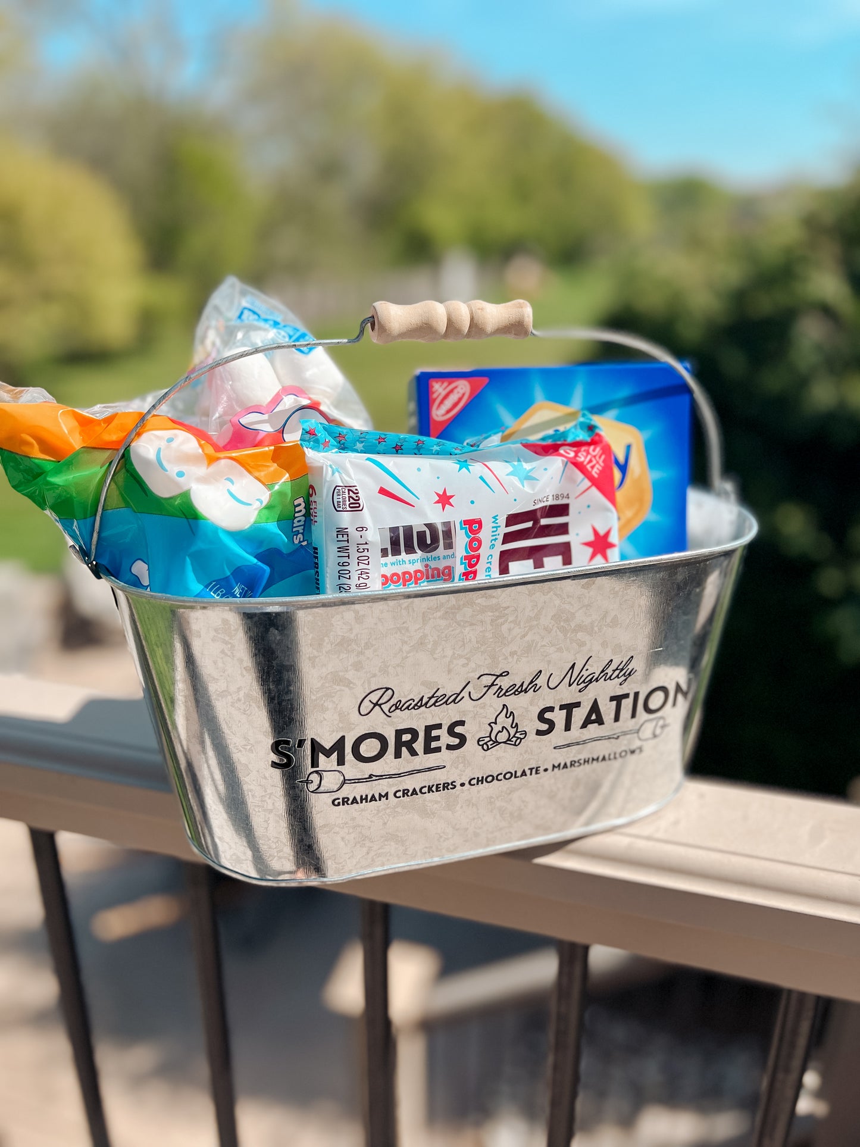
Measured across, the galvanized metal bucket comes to 25.3 cm.
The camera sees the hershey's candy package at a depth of 51.8 cm.
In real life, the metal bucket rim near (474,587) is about 27.4 cm long.
